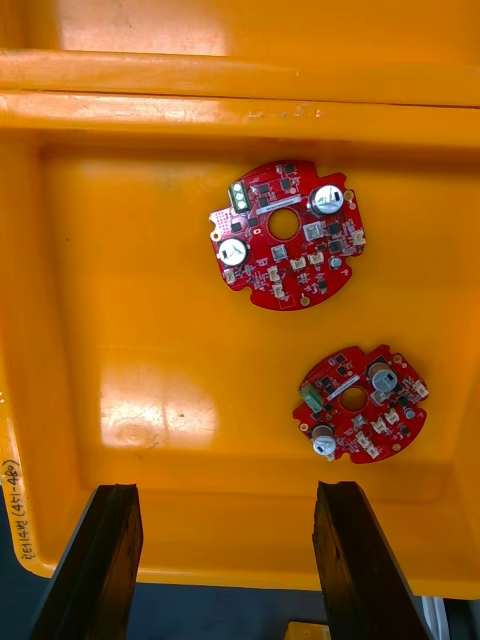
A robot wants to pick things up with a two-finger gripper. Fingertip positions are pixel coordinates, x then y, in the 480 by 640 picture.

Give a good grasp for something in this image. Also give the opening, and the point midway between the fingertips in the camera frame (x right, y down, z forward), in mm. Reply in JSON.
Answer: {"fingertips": [[363, 344], [429, 426]], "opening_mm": 88, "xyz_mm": [120, 55, 280]}

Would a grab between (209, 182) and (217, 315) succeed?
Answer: No

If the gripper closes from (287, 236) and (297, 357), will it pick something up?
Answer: No

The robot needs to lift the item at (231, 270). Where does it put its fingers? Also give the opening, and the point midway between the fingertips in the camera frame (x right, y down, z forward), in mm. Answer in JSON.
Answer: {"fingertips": [[300, 312], [318, 169]], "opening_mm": 90, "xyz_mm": [49, -41, 247]}

